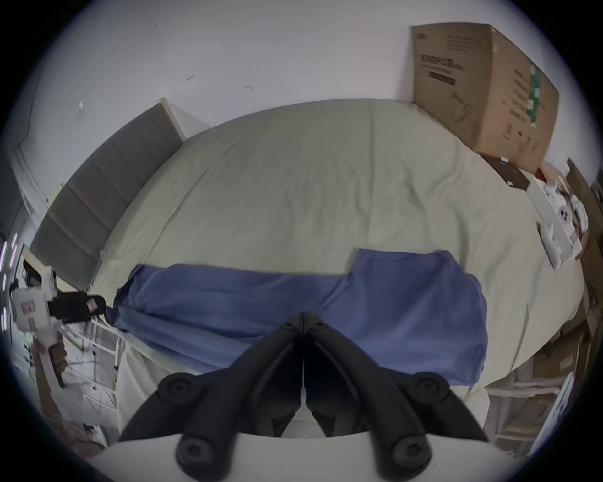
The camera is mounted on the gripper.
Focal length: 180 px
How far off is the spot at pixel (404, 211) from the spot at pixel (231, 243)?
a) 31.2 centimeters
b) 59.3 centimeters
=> a
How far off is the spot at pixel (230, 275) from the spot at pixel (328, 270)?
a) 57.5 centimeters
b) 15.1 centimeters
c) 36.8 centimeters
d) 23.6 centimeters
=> b
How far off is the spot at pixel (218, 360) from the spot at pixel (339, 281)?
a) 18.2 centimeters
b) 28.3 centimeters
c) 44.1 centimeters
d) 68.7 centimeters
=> a
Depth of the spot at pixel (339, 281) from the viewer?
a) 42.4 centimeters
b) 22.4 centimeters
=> b
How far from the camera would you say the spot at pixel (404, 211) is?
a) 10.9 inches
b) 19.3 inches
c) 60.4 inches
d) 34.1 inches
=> a
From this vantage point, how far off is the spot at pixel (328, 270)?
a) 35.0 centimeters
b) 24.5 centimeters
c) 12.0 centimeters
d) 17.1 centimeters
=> b
